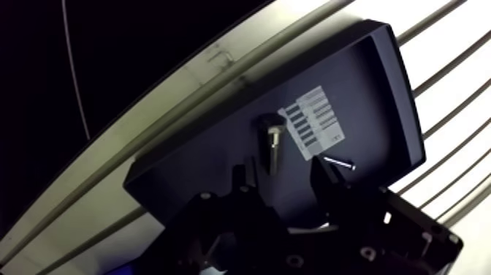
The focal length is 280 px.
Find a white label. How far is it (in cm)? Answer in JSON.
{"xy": [313, 124], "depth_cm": 20.0}
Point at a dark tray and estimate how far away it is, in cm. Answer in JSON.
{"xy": [351, 65], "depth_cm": 18.0}
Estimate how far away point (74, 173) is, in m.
0.215
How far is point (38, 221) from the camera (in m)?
0.240
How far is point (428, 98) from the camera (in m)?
0.204
